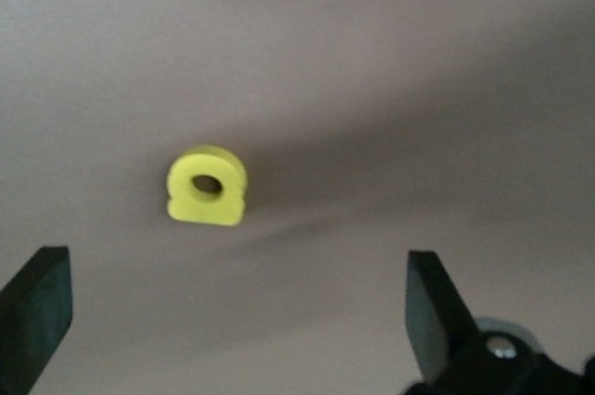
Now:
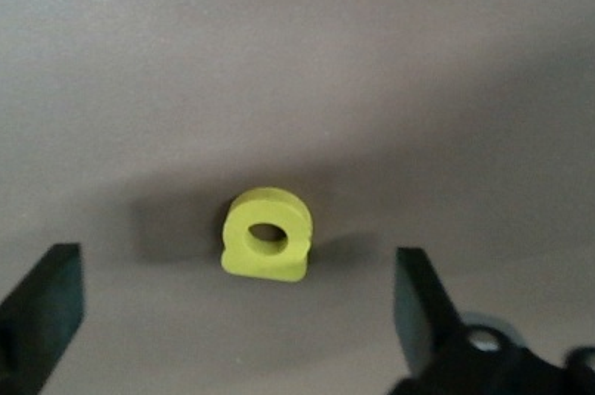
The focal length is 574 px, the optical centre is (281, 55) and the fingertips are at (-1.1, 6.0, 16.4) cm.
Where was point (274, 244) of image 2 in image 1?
[213, 193]
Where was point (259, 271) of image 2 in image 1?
[201, 217]
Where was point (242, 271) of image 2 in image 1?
[187, 218]
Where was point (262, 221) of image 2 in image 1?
[201, 173]
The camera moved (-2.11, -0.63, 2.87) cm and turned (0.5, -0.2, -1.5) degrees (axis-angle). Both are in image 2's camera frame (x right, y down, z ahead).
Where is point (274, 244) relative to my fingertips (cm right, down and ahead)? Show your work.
Match in image 1: (213, 193)
Lens distortion: small
With the camera's turn undone = (213, 193) rotated by (-0.5, 0.2, 1.5) degrees = (211, 196)
Parallax in x = 211 - 274 = -63 px
Pixels from centre = 211 - 281 = -70 px
Depth = (focal length * move right - pixels from centre * move ahead) / parallax = (574 * (-2.11) - (-70) * 2.87) / (-63) = (-1211.14 - (-200.9)) / (-63) = -1010.24 / (-63) = 16.0 cm
Right of the camera = (x - centre x) * depth / focal length = (274 - 281) * 16.0 / 574 = -0.2 cm
Down from the camera = (y - centre y) * depth / focal length = (244 - 55) * 16.0 / 574 = 5.3 cm
From the fingertips = (right, down, depth) - fingertips = (-0.2, 5.3, 16.0) - (-1.1, 6.0, 16.4) = (0.9, -0.7, -0.4) cm
Is that point where the fingertips would close? yes
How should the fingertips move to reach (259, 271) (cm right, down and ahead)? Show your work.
Match in image 1: (201, 217)
Lens distortion: small
With the camera's turn undone = (201, 217) rotated by (-0.5, 0.2, 1.5) degrees = (199, 220)
Parallax in x = 199 - 259 = -60 px
Pixels from centre = 199 - 281 = -82 px
Depth = (focal length * move right - pixels from centre * move ahead) / parallax = (574 * (-2.11) - (-82) * 2.87) / (-60) = (-1211.14 - (-235.34)) / (-60) = -975.8 / (-60) = 16.3 cm
Right of the camera = (x - centre x) * depth / focal length = (259 - 281) * 16.3 / 574 = -0.6 cm
Down from the camera = (y - centre y) * depth / focal length = (271 - 55) * 16.3 / 574 = 6.1 cm
From the fingertips = (right, down, depth) - fingertips = (-0.6, 6.1, 16.3) - (-1.1, 6.0, 16.4) = (0.5, 0.1, -0.1) cm
Is that point where the fingertips would close? yes
